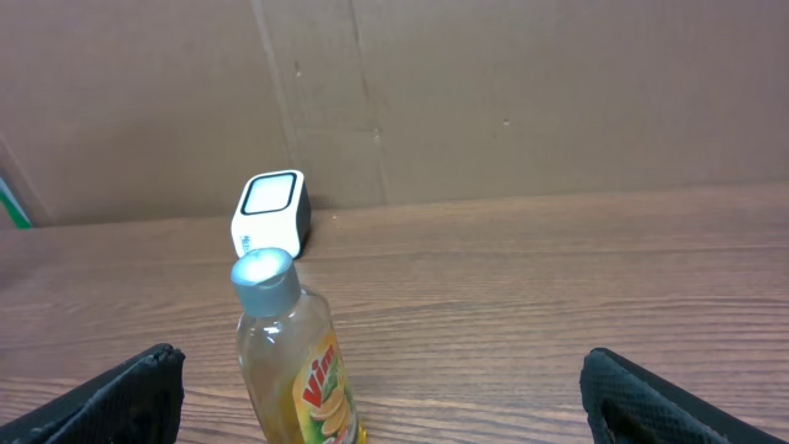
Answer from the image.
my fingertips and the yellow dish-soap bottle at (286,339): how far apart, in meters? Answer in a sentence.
Distance from the claw tips to the yellow dish-soap bottle at (286,339) is estimated at 0.132 metres.
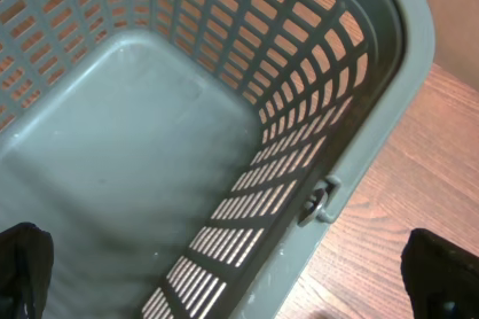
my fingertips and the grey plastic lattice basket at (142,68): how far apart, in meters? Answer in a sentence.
Distance from the claw tips to the grey plastic lattice basket at (142,68) is estimated at 0.393 metres.
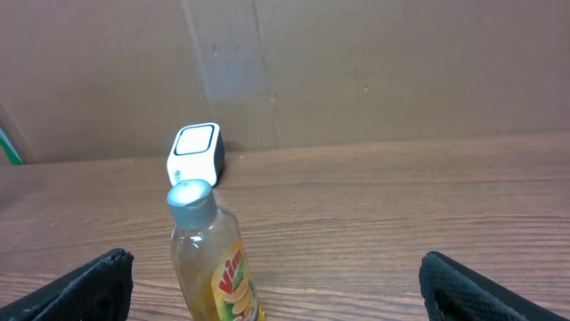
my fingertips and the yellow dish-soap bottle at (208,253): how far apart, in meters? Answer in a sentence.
Distance from the claw tips to the yellow dish-soap bottle at (208,253) is estimated at 0.133 metres.
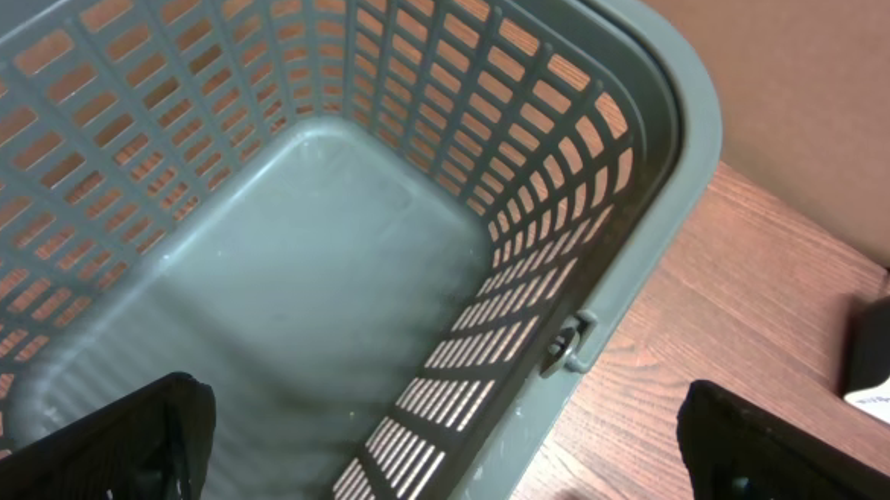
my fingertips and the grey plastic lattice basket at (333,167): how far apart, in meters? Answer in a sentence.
Distance from the claw tips to the grey plastic lattice basket at (333,167) is estimated at 0.393 metres.
